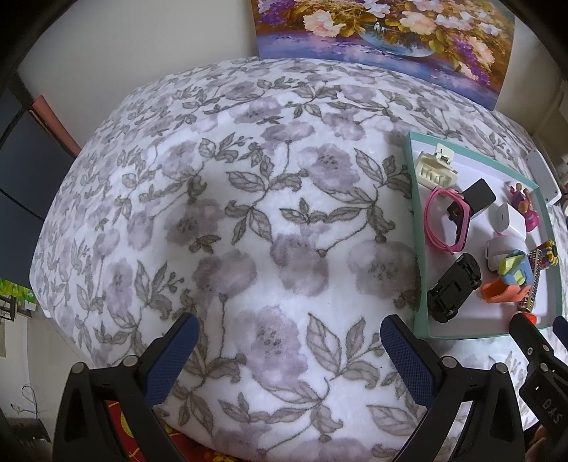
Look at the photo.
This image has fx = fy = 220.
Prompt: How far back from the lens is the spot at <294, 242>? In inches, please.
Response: 8.1 in

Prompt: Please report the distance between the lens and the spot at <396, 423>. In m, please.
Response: 0.136 m

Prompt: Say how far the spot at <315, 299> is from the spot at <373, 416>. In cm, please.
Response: 12.7 cm

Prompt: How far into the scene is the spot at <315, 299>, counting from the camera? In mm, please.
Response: 187 mm

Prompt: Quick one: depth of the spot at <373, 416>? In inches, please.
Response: 5.6 in

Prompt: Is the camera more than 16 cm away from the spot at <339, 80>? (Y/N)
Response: Y

